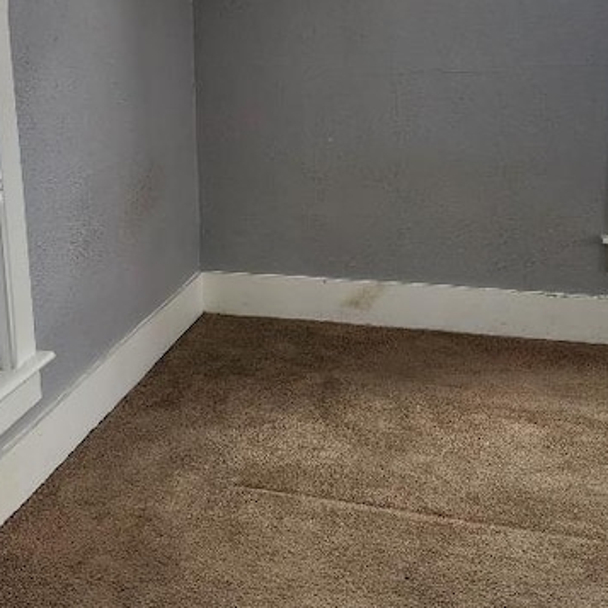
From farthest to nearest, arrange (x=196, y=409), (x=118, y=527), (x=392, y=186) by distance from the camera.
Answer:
(x=392, y=186), (x=196, y=409), (x=118, y=527)

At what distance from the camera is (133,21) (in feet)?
9.52

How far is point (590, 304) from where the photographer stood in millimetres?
3420

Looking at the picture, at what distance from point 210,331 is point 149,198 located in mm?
626

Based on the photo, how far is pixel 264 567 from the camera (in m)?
2.18

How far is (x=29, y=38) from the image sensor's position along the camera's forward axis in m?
2.30

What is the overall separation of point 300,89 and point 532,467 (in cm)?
153

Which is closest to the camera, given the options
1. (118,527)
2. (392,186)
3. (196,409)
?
(118,527)

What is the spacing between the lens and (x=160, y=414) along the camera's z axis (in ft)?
9.52

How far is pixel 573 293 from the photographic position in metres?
3.43

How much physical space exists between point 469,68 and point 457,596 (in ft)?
5.99

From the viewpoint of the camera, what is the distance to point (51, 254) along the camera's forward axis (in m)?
2.51

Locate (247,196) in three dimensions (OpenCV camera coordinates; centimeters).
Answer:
(-21, -39, 360)

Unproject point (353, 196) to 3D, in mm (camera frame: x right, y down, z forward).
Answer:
(172, -379, 3499)

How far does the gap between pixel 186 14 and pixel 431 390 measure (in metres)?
1.52

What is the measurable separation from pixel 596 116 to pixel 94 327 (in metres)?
1.73

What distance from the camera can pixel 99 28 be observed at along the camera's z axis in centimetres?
267

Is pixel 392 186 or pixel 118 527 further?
pixel 392 186

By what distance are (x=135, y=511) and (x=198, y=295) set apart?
4.62ft

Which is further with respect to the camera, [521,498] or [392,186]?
[392,186]

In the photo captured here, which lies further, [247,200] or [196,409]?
[247,200]

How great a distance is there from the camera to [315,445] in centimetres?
274
